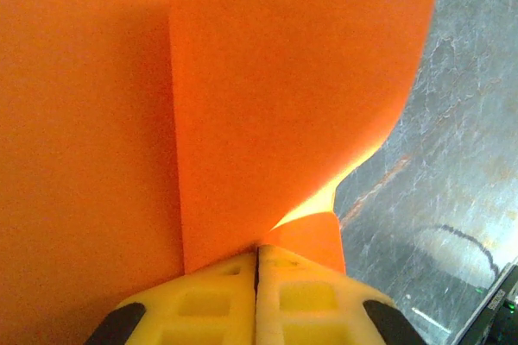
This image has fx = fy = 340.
Q: Next target the orange paper at column 282, row 103: what gripper-frame move gets the fingertips there? Use centimeters. Digits only. Count right and down and forward as positive.
A: (0.6, -4.5, 0.7)
